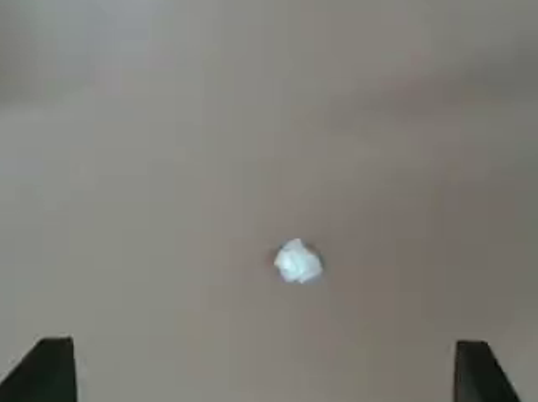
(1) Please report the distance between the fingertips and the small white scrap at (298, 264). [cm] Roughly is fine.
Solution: 37 cm, roughly.
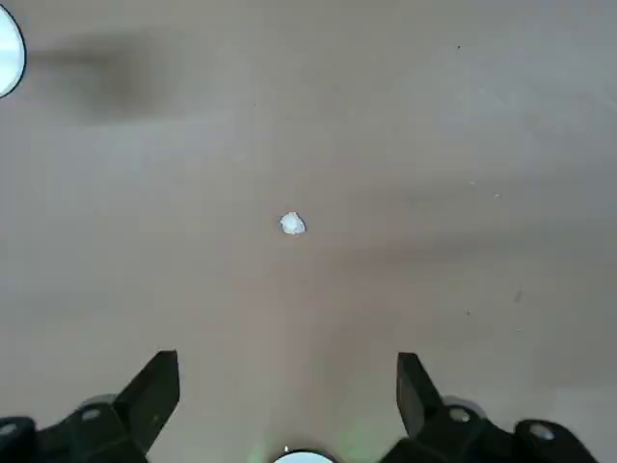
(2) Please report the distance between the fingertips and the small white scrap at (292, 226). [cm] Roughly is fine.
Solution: 42 cm, roughly.
